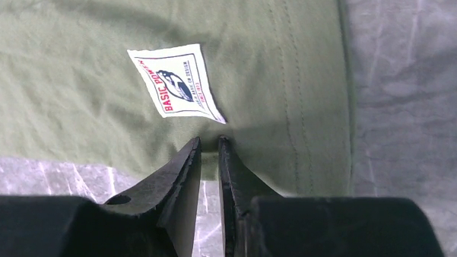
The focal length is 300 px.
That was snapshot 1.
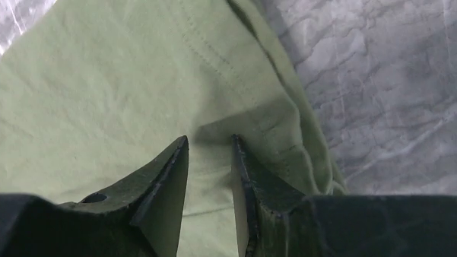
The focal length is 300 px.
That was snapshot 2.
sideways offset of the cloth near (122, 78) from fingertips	Left 2in
